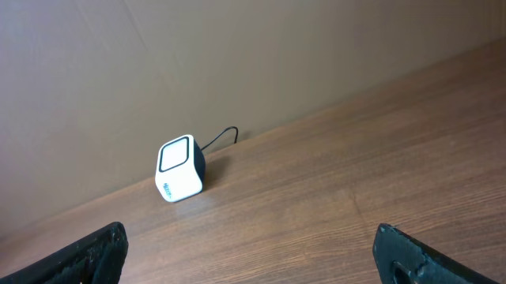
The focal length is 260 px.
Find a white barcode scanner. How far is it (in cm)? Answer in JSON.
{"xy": [182, 161], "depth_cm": 51.4}
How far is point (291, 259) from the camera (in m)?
0.295
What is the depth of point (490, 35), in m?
0.553
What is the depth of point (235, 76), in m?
0.602
